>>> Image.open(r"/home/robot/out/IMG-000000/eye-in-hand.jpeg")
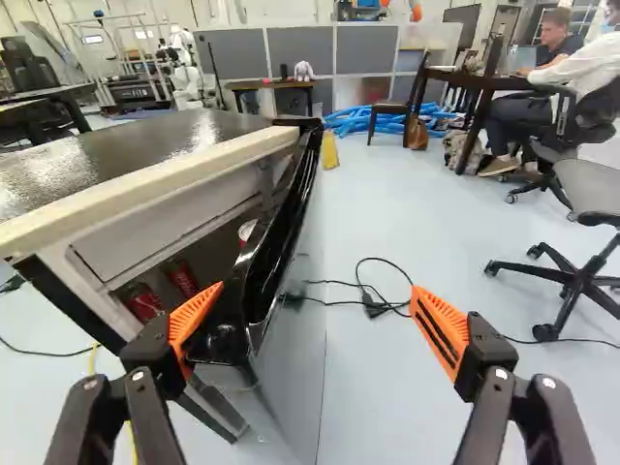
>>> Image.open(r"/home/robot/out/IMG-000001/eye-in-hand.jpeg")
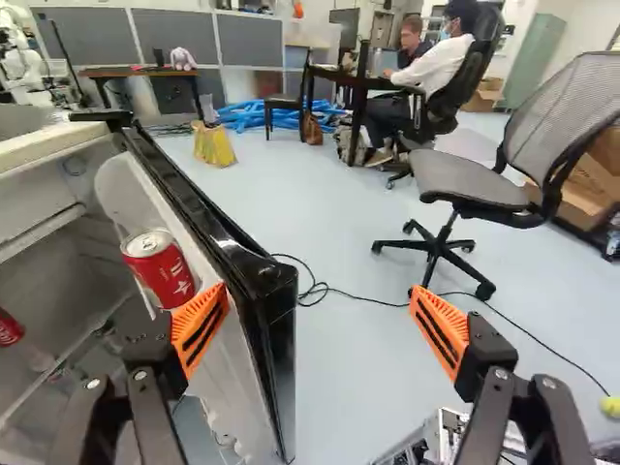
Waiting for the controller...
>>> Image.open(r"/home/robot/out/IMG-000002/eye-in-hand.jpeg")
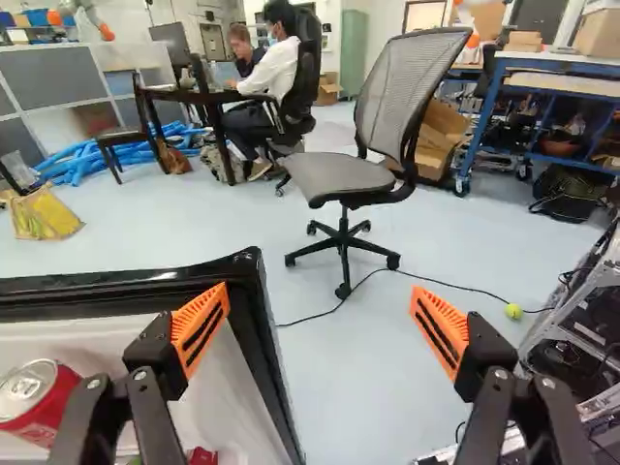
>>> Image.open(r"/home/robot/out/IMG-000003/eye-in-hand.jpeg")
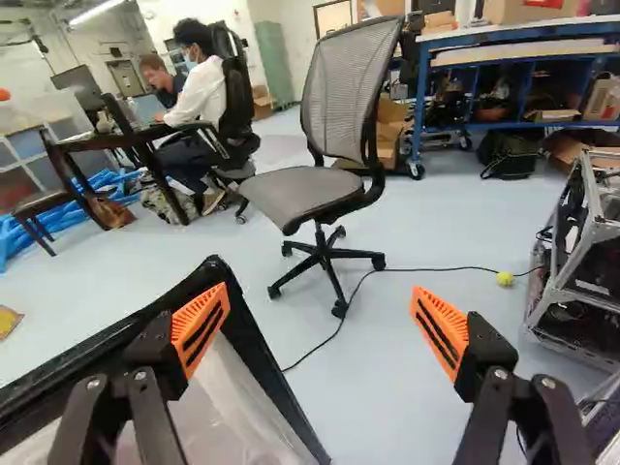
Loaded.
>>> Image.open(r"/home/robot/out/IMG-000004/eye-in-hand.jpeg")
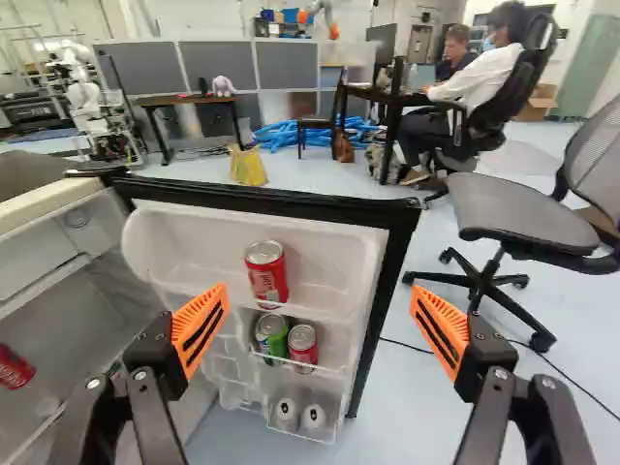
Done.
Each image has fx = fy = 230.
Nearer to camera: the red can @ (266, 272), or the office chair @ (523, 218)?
red can
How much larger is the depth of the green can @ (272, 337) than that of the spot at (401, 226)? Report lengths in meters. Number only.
0.15
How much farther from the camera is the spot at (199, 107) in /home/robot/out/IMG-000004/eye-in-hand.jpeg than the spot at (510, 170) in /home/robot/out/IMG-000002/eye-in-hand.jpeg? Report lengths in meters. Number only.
0.43
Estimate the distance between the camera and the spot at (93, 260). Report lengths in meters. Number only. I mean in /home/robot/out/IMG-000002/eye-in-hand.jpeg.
1.39
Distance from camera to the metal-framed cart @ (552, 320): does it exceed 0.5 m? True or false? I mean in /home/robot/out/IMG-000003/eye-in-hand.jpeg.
True
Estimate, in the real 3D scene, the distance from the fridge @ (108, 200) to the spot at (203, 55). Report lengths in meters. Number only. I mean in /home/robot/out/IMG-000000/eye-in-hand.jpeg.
3.18
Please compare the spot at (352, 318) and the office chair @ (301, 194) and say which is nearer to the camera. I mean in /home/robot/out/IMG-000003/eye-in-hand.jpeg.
office chair @ (301, 194)
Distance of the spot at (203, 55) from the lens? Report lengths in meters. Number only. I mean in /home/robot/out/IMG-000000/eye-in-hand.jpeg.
2.47
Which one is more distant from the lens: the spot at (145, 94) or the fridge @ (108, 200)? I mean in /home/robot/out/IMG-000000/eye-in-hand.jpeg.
spot at (145, 94)
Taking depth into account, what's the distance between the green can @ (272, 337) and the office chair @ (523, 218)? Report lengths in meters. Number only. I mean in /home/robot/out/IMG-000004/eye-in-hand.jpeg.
0.87
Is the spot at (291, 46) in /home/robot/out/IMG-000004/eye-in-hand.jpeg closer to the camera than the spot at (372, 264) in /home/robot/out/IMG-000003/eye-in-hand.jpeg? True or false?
False
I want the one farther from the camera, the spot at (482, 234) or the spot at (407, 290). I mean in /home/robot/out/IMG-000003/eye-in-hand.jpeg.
spot at (482, 234)
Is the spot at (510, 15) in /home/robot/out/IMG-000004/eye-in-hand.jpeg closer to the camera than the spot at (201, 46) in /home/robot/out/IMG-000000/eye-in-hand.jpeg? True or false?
True
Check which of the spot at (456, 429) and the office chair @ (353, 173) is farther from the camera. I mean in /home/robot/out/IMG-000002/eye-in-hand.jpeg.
office chair @ (353, 173)
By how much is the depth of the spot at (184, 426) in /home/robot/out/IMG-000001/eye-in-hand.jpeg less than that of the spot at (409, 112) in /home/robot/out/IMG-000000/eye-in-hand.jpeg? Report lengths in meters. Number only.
1.98
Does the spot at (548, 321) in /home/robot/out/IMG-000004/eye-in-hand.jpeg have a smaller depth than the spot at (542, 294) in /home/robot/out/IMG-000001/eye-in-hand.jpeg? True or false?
True
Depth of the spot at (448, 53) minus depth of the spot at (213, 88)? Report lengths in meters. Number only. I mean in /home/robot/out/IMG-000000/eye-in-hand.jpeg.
0.50
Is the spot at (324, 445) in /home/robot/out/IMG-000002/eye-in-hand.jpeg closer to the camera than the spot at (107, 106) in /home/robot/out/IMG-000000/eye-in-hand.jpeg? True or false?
True
